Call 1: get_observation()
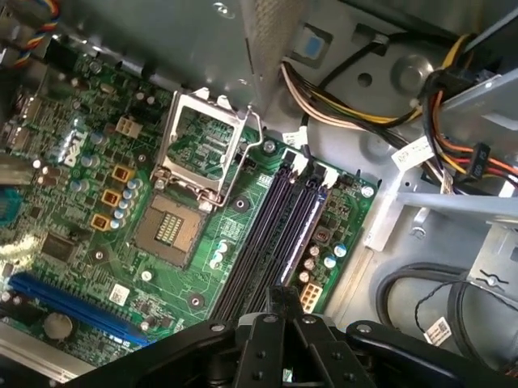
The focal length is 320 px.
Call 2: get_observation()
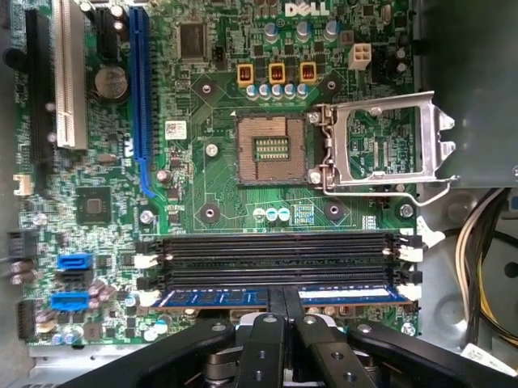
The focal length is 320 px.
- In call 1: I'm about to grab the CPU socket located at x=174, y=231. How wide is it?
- About 3.9 cm
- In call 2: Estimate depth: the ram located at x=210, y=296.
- About 18.1 cm
